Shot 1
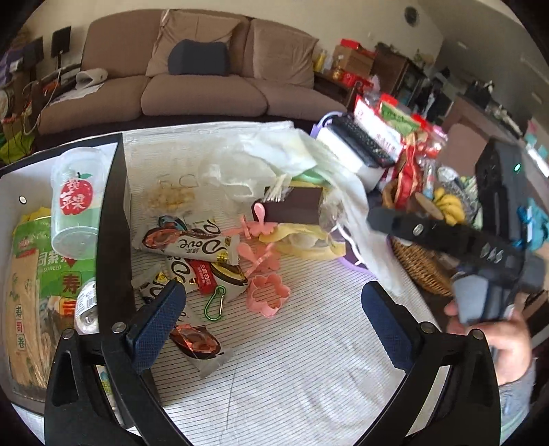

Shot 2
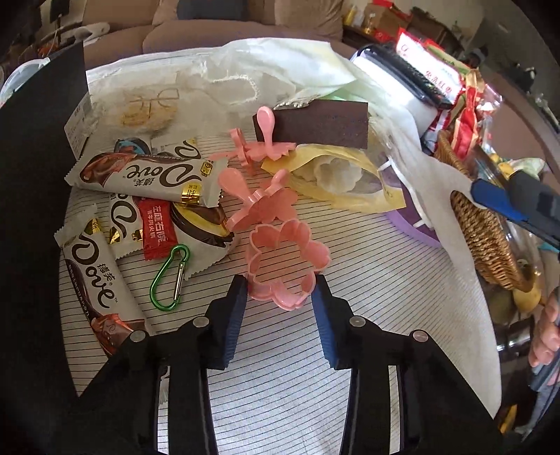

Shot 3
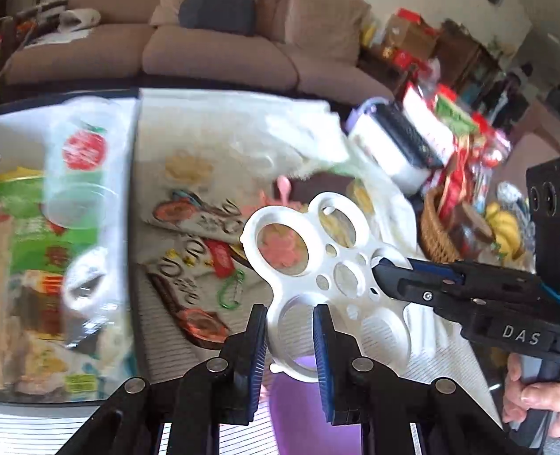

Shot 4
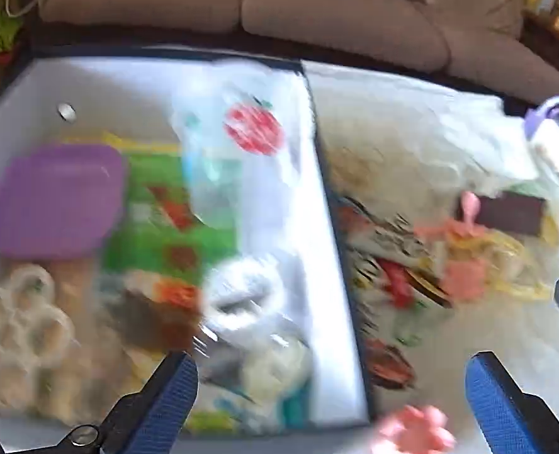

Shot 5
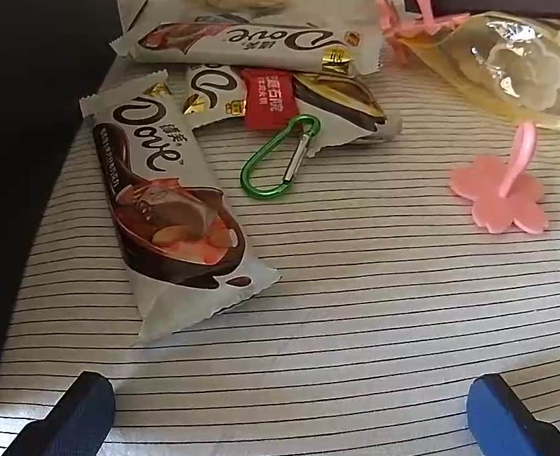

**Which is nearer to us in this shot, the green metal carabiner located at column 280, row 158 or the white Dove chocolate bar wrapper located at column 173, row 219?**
white Dove chocolate bar wrapper

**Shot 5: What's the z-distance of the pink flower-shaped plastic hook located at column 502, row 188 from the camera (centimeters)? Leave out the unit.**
14.8

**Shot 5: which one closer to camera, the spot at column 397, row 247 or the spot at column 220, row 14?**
spot at column 397, row 247

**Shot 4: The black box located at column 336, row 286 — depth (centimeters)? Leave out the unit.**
20.2

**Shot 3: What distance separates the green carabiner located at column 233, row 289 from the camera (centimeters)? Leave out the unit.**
27.4

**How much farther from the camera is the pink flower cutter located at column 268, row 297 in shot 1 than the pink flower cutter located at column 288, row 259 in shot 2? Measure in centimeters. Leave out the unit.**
9.5

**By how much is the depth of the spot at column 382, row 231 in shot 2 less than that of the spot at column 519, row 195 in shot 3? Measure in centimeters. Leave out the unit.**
77.8

